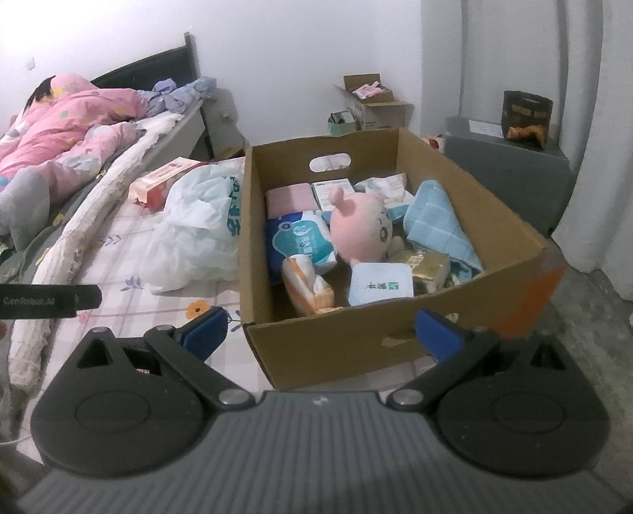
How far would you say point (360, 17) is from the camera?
5.214ft

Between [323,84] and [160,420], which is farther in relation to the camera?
[323,84]

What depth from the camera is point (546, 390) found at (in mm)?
47

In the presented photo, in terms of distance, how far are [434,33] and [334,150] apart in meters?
1.341

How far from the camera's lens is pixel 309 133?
2.079 m

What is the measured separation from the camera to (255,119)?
1953mm

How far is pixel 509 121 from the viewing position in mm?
902

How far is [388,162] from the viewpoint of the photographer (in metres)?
0.550

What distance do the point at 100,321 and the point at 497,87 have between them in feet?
5.757

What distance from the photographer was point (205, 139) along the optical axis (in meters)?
1.925

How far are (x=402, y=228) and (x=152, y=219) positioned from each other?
50.2cm

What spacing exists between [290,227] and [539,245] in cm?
31.5

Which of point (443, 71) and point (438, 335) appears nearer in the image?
point (438, 335)

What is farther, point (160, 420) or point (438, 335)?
point (438, 335)

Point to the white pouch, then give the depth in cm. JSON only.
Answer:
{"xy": [381, 286], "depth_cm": 29.2}

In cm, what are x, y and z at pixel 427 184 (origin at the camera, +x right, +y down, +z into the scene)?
(15.6, -9.0, 42.0)

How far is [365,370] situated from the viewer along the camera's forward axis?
0.277m

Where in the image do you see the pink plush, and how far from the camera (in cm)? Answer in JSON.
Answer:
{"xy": [362, 229], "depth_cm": 35.3}

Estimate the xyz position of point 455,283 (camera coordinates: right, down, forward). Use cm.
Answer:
(15.9, 4.7, 32.9)
